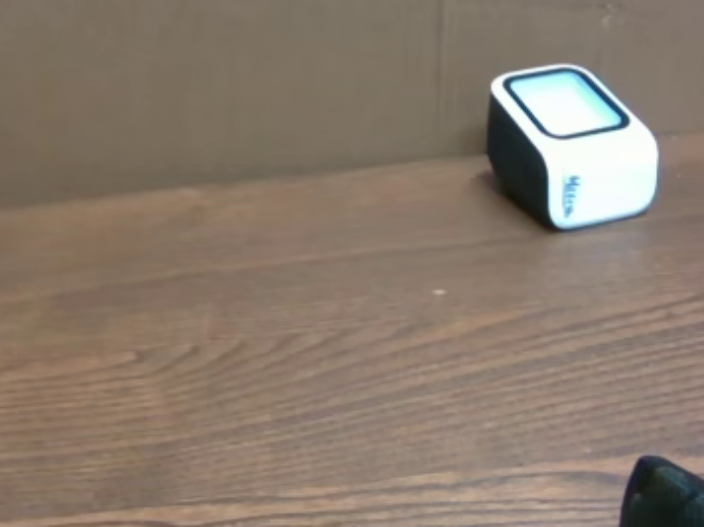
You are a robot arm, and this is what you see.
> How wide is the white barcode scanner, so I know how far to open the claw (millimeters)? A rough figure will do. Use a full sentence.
The true width of the white barcode scanner is 121 mm.
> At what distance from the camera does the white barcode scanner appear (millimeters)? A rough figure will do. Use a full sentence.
From where the picture was taken, the white barcode scanner is about 455 mm away.
